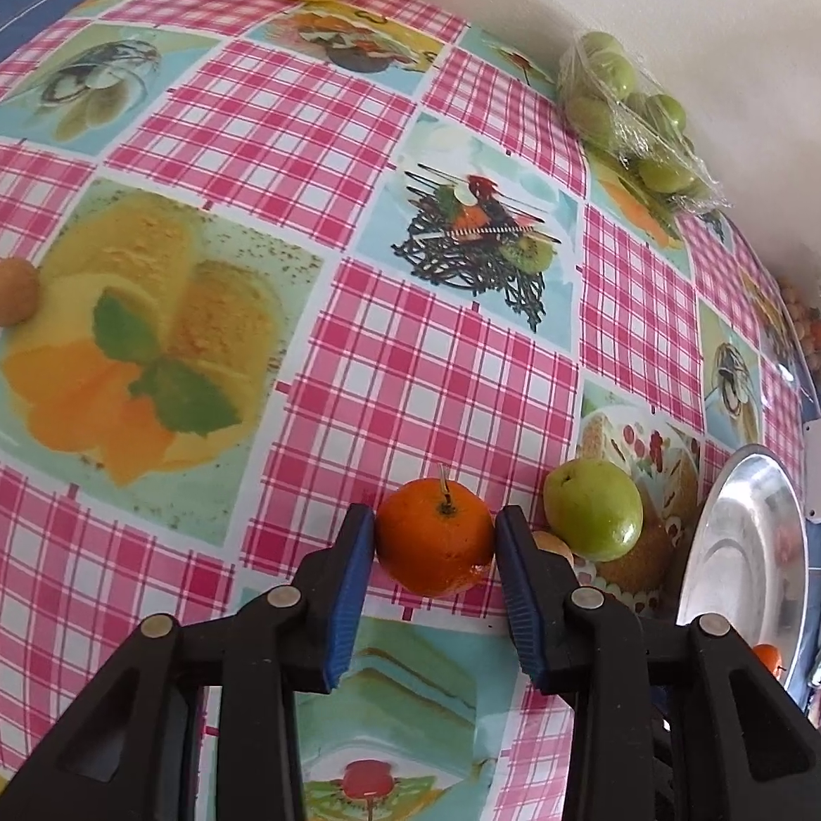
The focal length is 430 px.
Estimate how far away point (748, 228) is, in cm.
41.3
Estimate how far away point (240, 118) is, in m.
0.164
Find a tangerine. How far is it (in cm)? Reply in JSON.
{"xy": [434, 535], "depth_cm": 11.7}
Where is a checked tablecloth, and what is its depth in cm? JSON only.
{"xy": [310, 117], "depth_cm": 18.2}
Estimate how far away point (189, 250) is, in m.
0.142
